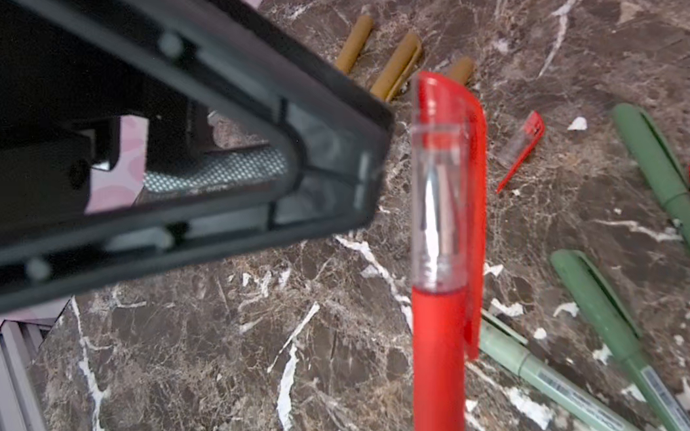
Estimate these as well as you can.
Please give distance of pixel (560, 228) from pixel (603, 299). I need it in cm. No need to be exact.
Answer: Roughly 5 centimeters
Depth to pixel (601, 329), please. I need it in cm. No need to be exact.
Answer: Roughly 19 centimeters
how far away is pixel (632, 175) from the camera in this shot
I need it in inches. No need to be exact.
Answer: Roughly 8 inches
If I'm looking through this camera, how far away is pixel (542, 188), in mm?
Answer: Roughly 239 millimeters
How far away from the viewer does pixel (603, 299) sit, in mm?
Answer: Roughly 193 millimeters
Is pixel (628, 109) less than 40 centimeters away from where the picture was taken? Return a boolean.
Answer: True
